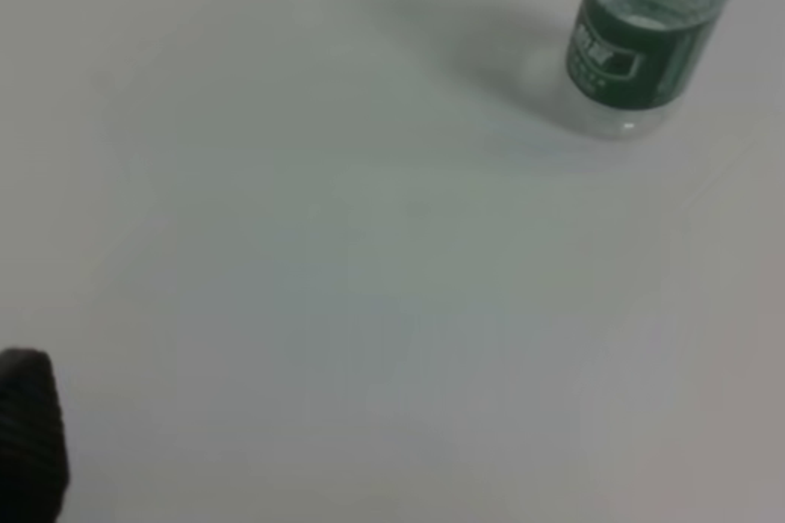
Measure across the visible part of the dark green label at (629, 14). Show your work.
Actual span ≈ 5.0 cm
Opposite edges: (585, 0), (707, 40)
Span in pixels = √((707 - 585)² + (40 - 0)²) = 128 px
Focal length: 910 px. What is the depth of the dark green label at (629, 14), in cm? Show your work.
Depth = focal length · actual span / span in pixels = 910 · 5.0 / 128 = 35.5 cm
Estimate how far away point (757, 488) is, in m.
0.328
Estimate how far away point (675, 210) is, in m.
0.401
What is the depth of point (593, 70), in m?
0.383
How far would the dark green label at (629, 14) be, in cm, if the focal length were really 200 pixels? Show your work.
Depth = focal length · actual span / span in pixels = 200 · 5.0 / 128 = 7.8 cm
